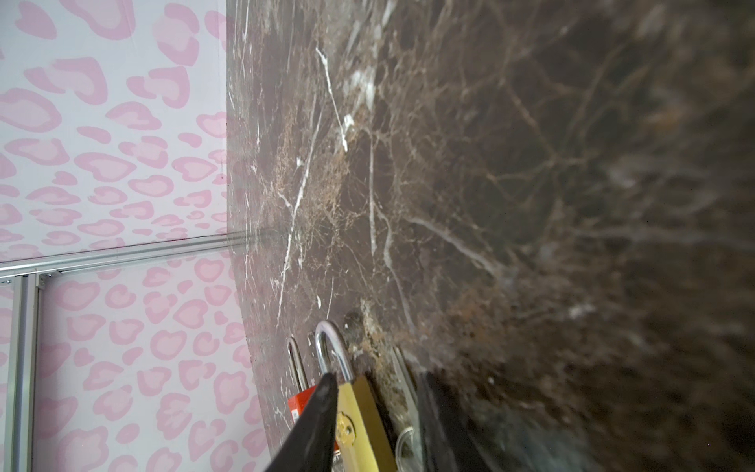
Q: What left-right and up-down translation of the end effector aligns it with the brass padlock at [360, 433], leaving depth alone (cm)?
A: 0.6 centimeters to the left and 4.0 centimeters down.
Q: Determine the axial distance between the fingertips and the brass padlock at [360, 433]. Measure in cm.
A: Something like 0.8 centimeters.
